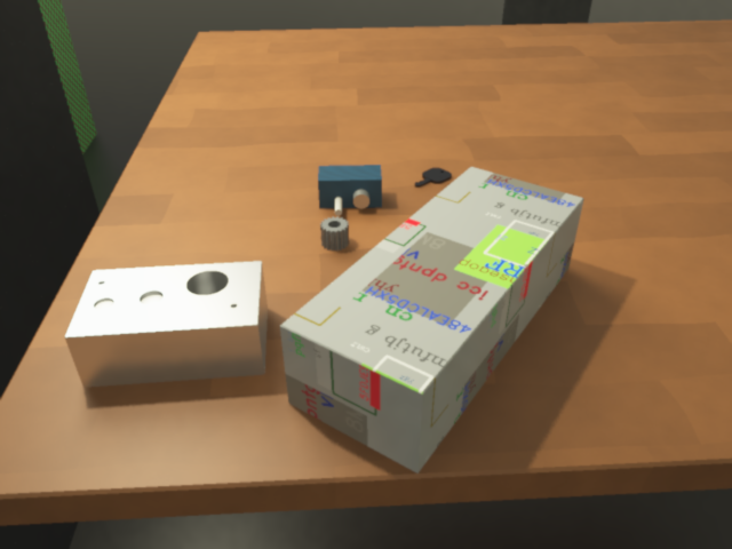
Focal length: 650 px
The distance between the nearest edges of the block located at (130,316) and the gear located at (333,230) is 9.3 cm.
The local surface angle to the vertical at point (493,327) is 0 deg.
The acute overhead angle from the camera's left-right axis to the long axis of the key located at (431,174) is 43 deg.
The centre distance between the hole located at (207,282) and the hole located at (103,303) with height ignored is 7.1 cm.
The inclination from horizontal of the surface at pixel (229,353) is 90 deg.
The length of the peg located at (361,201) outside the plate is 1.0 cm.
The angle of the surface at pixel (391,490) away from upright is 0 deg.
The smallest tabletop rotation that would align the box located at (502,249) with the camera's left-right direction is 56 deg.
